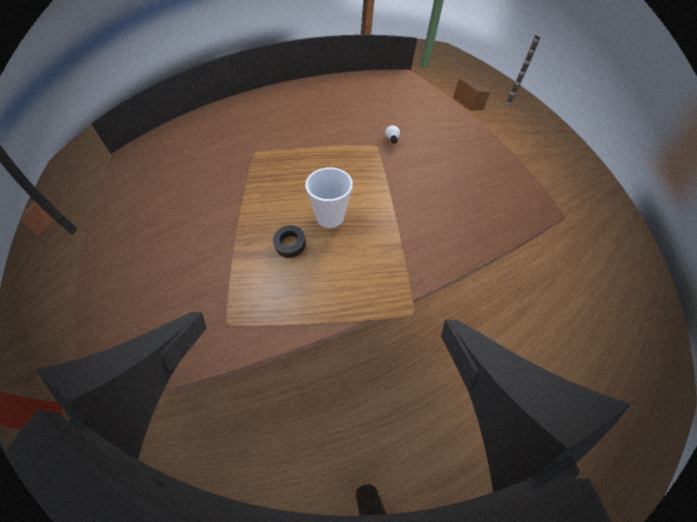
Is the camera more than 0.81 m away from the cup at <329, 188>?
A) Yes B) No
B) No
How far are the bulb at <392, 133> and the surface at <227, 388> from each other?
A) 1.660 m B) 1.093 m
B) 1.093 m
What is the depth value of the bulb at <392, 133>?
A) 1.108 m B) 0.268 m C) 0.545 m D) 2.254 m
C) 0.545 m
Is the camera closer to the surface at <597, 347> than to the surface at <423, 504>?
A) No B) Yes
A) No
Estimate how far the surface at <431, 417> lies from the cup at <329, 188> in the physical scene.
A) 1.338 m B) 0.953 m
B) 0.953 m
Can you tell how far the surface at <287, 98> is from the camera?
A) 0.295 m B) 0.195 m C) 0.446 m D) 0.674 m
D) 0.674 m
